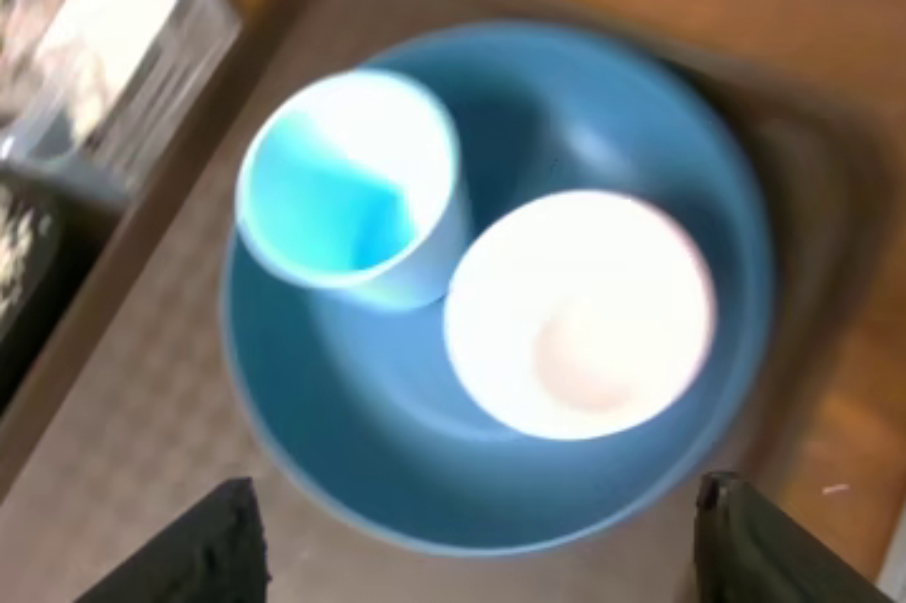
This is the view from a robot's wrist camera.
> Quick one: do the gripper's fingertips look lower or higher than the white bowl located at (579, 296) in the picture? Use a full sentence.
In the picture, the gripper's fingertips appear lower than the white bowl located at (579, 296).
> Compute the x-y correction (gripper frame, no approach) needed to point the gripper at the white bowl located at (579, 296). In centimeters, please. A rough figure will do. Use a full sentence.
The alignment correction needed for the white bowl located at (579, 296) in the gripper's own frame is 4 centimeters right and 5 centimeters down.
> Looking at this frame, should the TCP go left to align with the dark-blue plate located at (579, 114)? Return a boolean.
false
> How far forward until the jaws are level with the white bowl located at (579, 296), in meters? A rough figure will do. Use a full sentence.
The fingertips would draw level with the white bowl located at (579, 296) after a forward move of 0.16 meters.
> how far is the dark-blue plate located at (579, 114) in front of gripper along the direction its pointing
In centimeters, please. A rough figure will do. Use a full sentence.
Along the tool axis, the dark-blue plate located at (579, 114) sits beyond the tool tip by 27 centimeters.
